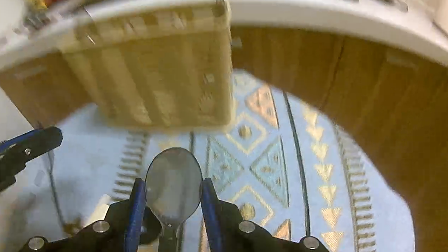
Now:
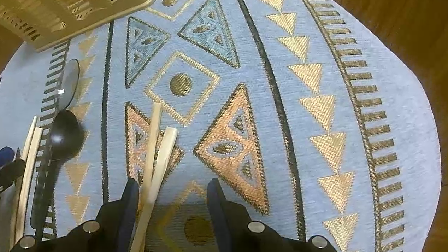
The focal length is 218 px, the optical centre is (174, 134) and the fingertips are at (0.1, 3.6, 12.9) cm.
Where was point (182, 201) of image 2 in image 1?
out of view
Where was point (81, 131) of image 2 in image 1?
[157, 224]
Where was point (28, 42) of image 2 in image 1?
[101, 112]
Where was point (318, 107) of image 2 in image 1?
[332, 239]
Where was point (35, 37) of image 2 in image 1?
[114, 116]
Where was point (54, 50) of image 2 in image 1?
[129, 135]
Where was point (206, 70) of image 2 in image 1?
[266, 205]
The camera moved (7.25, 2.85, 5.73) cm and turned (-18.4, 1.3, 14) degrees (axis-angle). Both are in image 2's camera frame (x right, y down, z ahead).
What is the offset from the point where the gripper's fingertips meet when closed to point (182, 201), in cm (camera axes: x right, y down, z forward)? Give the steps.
In image 1: out of view, so can't triangulate
Depth ~ 13.4 cm
Right of the camera ~ 0.5 cm
Down from the camera ~ 4.3 cm
From the fingertips = (right, down, depth) - fingertips = (0.5, 4.3, 13.4) - (0.1, 3.6, 12.9) = (0.4, 0.7, 0.5) cm
Is that point where the fingertips would close? yes
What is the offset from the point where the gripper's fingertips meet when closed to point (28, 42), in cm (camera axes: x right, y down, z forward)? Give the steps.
In image 1: (101, 112)
Lens distortion: too large to triangulate
Depth ~ 22.0 cm
Right of the camera ~ -19.1 cm
Down from the camera ~ -12.0 cm
From the fingertips = (right, down, depth) - fingertips = (-19.1, -12.0, 22.0) - (0.1, 3.6, 12.9) = (-19.2, -15.6, 9.1) cm
Is that point where the fingertips would close? no
